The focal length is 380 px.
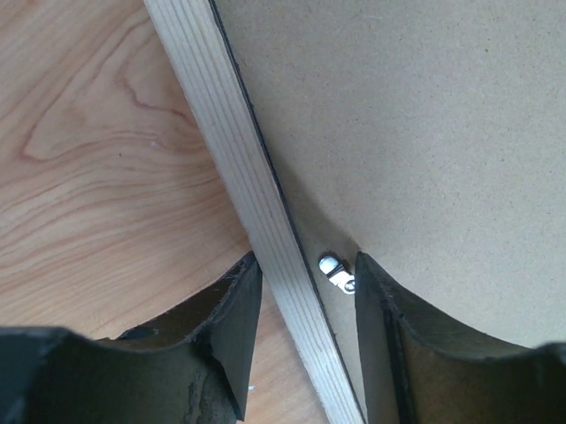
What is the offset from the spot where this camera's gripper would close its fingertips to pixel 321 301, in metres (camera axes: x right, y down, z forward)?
(0.006, 0.018, 0.008)

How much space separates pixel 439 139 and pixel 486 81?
0.079 feet

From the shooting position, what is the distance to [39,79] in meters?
0.119

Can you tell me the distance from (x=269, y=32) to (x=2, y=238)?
0.117 meters

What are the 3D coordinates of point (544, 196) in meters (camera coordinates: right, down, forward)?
(0.106, -0.006, 0.147)

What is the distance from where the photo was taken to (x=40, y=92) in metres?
0.120

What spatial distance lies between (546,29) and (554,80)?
0.018m

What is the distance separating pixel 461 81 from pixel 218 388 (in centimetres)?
11.7

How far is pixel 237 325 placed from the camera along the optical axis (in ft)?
0.302

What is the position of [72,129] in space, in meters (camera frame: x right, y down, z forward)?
(-0.066, -0.026, 0.126)

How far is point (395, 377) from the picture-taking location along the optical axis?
0.073 meters

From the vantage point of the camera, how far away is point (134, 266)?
151 millimetres

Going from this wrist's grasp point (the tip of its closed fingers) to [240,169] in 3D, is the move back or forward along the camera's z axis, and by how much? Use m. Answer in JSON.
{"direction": "back", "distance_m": 0.029}

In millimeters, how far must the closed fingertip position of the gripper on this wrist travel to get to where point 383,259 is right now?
32

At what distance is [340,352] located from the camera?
172mm

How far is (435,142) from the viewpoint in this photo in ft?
0.436

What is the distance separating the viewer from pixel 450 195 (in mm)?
143

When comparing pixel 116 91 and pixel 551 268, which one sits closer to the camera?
pixel 116 91

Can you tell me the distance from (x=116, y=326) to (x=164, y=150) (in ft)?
0.266

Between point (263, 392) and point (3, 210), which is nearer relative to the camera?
point (3, 210)

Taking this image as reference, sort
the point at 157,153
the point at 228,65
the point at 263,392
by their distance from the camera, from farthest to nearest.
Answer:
the point at 263,392 → the point at 157,153 → the point at 228,65

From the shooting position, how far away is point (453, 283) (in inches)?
6.41

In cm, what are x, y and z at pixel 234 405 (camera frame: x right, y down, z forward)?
(-1.1, 4.6, 9.1)

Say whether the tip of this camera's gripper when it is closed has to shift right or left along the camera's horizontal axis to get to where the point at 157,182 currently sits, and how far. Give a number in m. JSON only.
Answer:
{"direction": "left", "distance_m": 0.053}

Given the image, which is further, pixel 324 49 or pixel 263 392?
pixel 263 392

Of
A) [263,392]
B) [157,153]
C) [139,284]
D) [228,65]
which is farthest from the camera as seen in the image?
[263,392]
